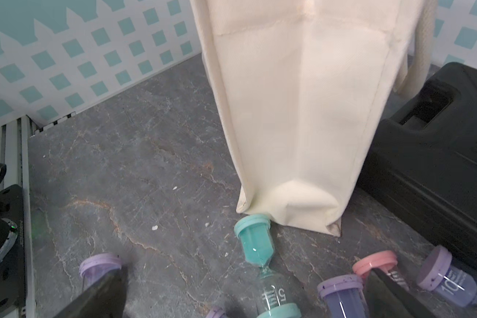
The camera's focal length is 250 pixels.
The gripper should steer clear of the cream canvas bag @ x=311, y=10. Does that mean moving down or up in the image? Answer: Down.
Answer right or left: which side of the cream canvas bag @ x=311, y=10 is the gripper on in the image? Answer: Left.
